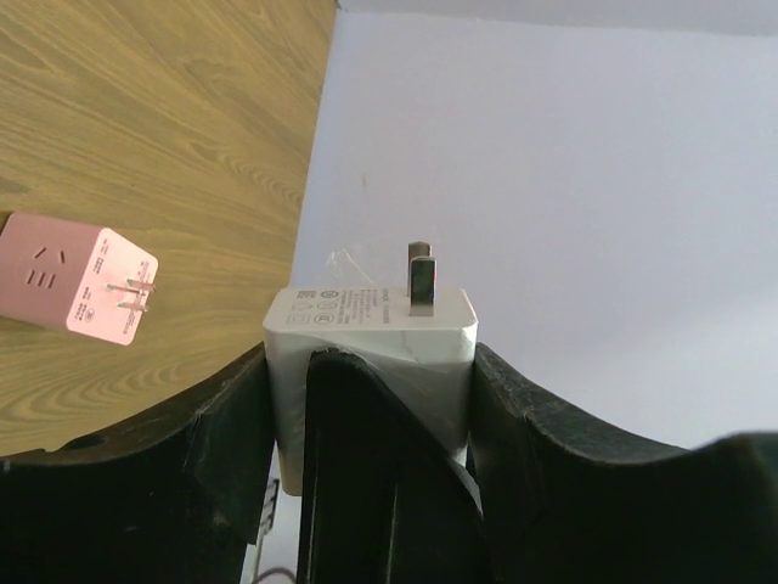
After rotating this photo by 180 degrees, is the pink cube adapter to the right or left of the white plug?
right
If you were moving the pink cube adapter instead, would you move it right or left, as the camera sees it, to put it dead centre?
right
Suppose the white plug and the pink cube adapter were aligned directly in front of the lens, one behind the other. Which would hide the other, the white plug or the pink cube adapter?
the white plug
